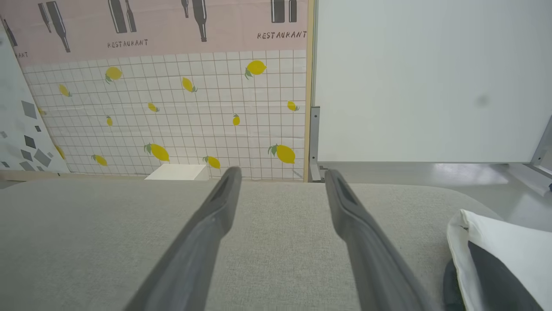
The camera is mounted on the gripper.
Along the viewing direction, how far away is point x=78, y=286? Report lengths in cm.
Its depth is about 22.5 cm.

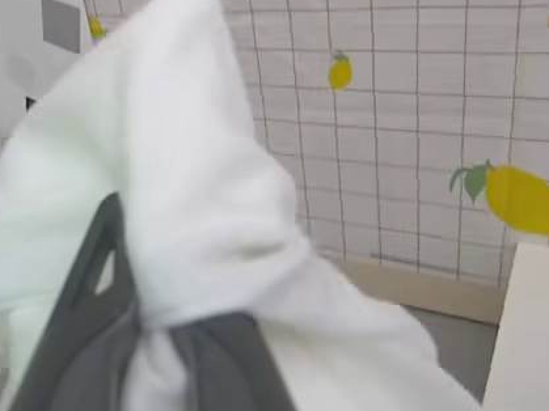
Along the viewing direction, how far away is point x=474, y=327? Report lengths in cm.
Its depth is about 92.1 cm.

